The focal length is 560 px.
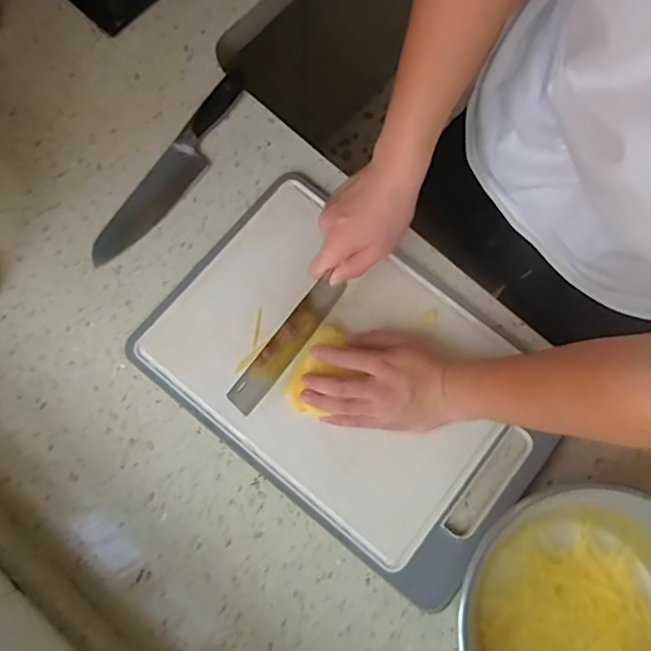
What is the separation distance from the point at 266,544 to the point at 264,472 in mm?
72

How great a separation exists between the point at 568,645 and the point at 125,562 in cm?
43.6

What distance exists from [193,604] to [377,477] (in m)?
0.223

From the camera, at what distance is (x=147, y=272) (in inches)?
25.06

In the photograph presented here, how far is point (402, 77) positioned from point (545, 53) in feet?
0.523

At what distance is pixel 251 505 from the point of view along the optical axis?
583 millimetres

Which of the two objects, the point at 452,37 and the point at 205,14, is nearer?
the point at 452,37

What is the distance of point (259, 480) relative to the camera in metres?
0.590

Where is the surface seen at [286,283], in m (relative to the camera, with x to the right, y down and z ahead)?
(-0.043, -0.047, 0.622)

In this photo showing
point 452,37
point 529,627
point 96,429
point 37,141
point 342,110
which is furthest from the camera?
point 342,110

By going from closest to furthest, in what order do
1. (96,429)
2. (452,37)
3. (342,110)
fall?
(452,37) → (96,429) → (342,110)

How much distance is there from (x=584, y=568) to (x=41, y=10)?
2.981 ft

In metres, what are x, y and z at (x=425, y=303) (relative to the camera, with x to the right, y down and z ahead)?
(0.114, -0.025, 0.637)

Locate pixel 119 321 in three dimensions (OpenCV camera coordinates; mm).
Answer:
(-229, -4, 622)

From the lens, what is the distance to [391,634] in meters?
0.560

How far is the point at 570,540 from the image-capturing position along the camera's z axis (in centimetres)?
55.9

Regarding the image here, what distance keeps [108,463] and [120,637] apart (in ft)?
0.541

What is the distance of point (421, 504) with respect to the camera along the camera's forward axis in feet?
1.896

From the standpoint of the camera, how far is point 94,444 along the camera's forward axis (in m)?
0.591

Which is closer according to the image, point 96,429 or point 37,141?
point 96,429

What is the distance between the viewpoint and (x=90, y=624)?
517 mm

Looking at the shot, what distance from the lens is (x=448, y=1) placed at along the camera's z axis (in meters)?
0.425

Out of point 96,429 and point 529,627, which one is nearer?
point 529,627
